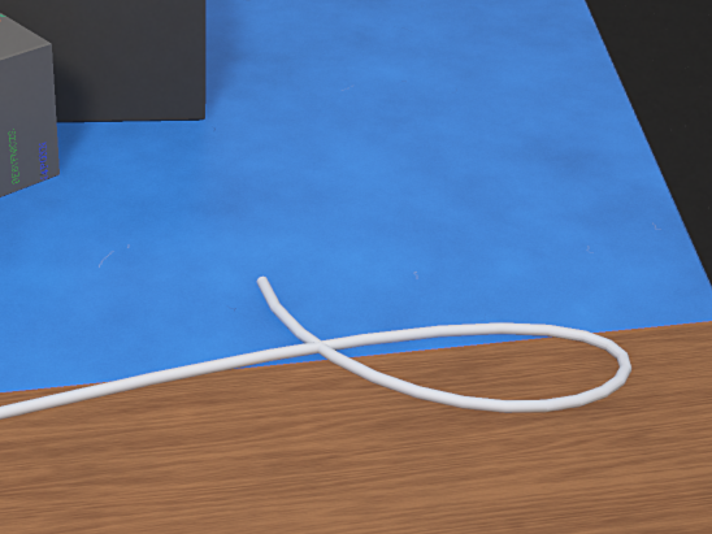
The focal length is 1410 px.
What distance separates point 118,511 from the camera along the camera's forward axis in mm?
513

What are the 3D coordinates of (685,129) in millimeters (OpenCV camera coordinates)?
(628, -263, 2727)

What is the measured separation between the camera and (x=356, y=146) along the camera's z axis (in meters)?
0.75

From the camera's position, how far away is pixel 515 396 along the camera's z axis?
0.58 metres

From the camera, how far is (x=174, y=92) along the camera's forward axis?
2.461 ft

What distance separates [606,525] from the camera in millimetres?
525

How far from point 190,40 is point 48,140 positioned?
0.316ft

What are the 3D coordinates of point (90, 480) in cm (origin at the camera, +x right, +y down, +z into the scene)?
(-10.0, 8.0, 52.5)

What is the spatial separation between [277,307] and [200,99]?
0.599 feet

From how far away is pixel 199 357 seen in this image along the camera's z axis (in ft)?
1.94

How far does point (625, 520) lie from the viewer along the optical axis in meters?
0.53

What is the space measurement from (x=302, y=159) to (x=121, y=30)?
0.12 m

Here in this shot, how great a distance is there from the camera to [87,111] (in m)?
0.75

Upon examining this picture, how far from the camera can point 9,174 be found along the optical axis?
2.241ft

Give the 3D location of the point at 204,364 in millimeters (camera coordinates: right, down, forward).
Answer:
(-62, 40, 579)
